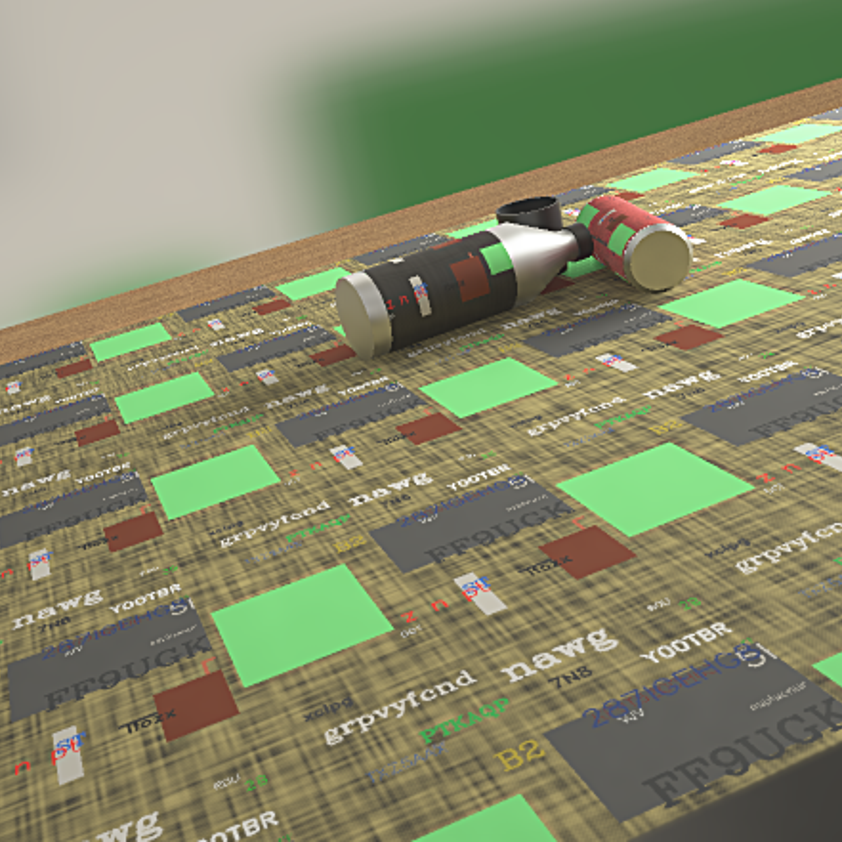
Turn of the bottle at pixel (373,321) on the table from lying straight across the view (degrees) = 27°
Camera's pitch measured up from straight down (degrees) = 67°
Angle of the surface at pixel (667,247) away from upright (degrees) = 0°
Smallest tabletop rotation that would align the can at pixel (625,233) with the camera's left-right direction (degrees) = 81°
